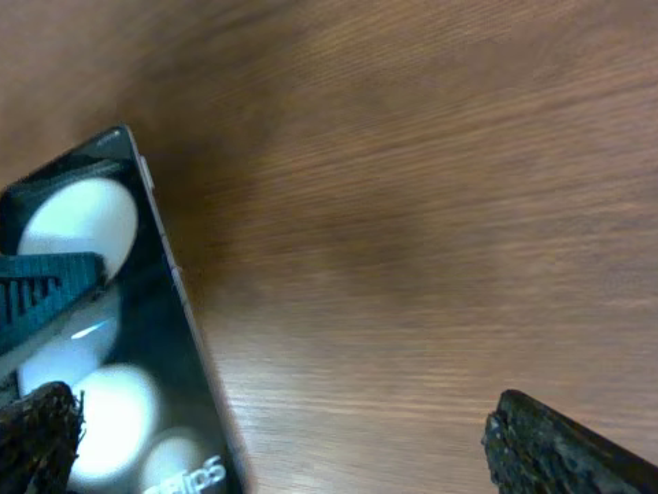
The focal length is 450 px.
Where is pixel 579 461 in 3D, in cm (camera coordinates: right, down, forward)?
(3.8, 3.3, 7.2)

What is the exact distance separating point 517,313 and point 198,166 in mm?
157

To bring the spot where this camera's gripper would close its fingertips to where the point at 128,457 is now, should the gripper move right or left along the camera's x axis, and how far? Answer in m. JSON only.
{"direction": "left", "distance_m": 0.052}

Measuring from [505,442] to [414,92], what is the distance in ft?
0.403

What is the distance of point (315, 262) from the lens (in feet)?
0.625

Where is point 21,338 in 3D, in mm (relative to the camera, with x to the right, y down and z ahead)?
(-106, 31, 143)

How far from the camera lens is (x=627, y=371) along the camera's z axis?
143mm

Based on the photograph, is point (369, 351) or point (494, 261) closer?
point (494, 261)

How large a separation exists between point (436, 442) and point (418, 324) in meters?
0.044

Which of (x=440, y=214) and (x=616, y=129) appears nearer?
(x=616, y=129)

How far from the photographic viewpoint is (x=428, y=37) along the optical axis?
166 mm

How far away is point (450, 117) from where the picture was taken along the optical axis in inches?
6.44

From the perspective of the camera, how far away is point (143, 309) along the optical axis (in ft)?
0.491

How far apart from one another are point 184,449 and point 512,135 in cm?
14.5

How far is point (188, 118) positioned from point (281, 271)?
0.308 feet

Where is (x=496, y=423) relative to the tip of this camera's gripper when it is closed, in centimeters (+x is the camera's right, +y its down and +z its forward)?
(4.5, 0.3, 0.4)

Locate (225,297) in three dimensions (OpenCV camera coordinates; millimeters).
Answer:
(-51, 24, 214)

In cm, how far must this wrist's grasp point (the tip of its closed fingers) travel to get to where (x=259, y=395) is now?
12.0

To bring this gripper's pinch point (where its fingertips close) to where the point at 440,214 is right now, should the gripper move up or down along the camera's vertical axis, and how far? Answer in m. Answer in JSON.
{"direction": "up", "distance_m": 0.046}

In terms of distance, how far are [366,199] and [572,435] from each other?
0.117 metres

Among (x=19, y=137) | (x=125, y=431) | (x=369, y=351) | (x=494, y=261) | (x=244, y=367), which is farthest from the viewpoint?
(x=19, y=137)

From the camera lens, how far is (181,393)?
0.135 metres

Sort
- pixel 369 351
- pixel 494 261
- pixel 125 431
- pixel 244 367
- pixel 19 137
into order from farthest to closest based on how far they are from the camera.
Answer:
pixel 19 137, pixel 244 367, pixel 369 351, pixel 494 261, pixel 125 431

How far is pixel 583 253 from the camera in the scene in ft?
0.483

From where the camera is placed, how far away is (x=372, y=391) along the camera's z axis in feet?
0.595

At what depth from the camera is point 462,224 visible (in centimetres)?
16.3

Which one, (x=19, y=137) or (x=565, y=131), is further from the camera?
(x=19, y=137)
